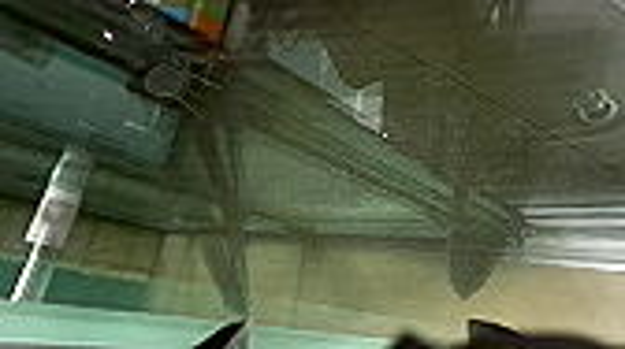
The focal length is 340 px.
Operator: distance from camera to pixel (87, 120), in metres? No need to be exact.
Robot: 0.33
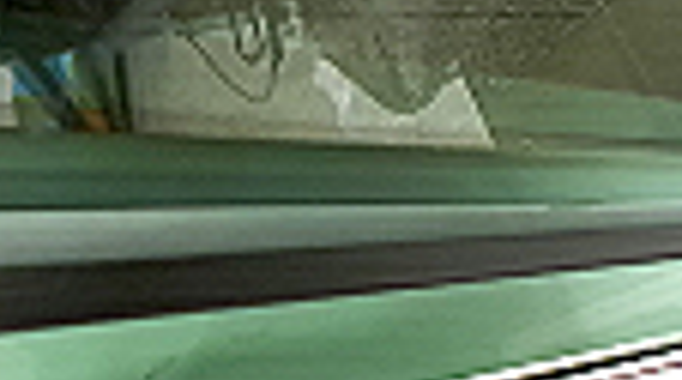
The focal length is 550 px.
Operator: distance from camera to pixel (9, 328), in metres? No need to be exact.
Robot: 0.14
